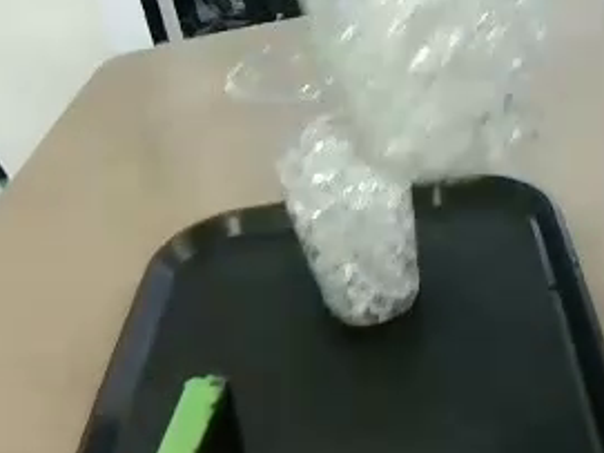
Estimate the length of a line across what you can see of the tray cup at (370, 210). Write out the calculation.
True size ≈ 5.9 cm
Edges: (300, 239), (410, 195)
Size in the image = √((410 - 300)² + (239 - 195)²) = 118 px
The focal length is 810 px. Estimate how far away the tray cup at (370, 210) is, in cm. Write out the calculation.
Distance = focal length · true size / size in the image = 810 · 5.9 / 118 = 40.5 cm
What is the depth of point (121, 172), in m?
0.66
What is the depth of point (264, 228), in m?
0.53
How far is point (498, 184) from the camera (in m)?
0.50
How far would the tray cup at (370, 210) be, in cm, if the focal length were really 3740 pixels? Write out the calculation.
Distance = focal length · true size / size in the image = 3740 · 5.9 / 118 = 187.0 cm
